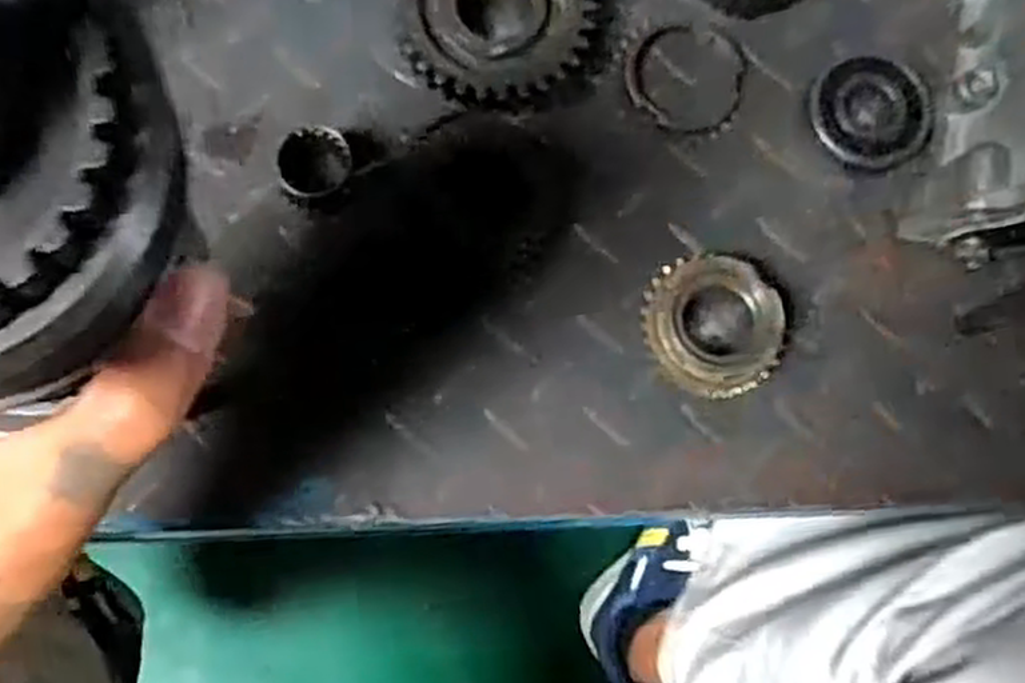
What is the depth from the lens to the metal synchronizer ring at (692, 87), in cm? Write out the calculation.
Edges: (621, 73), (747, 73)
True span parallel to the image plane ≈ 5.3 cm
Span in the image = 747 − 621 = 126 px
Focal length ≈ 1020 px
Depth = focal length × true span ÷ span in the image = 1020 × 5.3 ÷ 126 = 42.9 cm
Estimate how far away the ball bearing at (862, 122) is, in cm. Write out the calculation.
Edges: (808, 115), (932, 115)
True span parallel to the image plane ≈ 5.1 cm
Span in the image = 932 − 808 = 124 px
Depth = focal length × true span ÷ span in the image = 1020 × 5.1 ÷ 124 = 42.0 cm
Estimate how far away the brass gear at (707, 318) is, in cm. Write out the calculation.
Edges: (641, 327), (790, 327)
True span parallel to the image plane ≈ 5.9 cm
Span in the image = 790 − 641 = 149 px
Depth = focal length × true span ÷ span in the image = 1020 × 5.9 ÷ 149 = 40.4 cm
